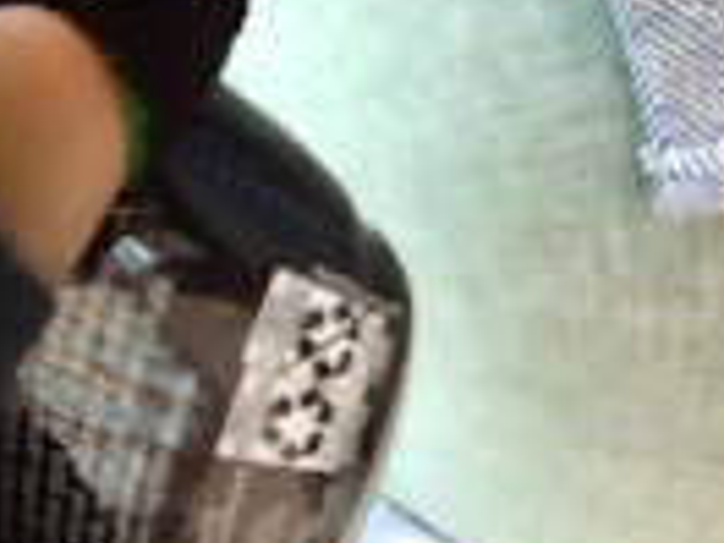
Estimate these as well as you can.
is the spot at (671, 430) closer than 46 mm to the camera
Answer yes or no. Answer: No
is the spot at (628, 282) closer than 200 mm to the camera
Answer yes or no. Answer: Yes
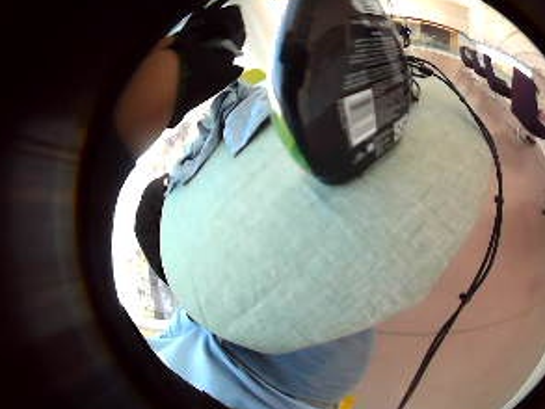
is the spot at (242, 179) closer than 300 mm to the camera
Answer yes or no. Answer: Yes
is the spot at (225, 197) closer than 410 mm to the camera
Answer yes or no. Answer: Yes
